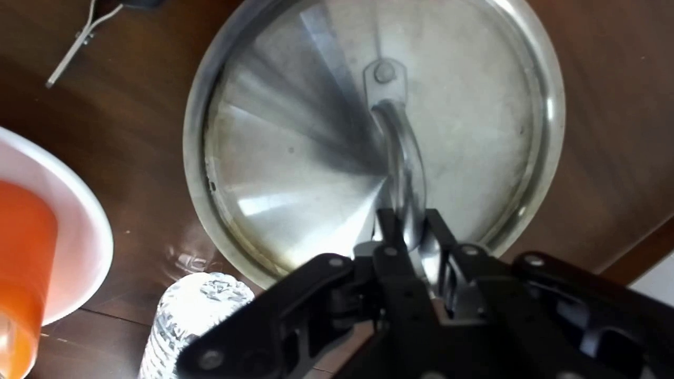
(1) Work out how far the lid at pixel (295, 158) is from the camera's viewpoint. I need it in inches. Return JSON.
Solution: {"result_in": 7.3}
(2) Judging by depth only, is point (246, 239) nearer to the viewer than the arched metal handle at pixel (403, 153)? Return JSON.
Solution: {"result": false}
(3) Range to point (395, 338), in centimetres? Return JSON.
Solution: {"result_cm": 8.1}
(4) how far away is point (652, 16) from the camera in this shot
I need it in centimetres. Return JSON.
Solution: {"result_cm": 27.1}
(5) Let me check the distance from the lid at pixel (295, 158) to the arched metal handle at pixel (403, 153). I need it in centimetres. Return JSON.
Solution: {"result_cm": 5.4}
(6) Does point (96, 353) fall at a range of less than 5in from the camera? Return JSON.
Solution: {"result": false}
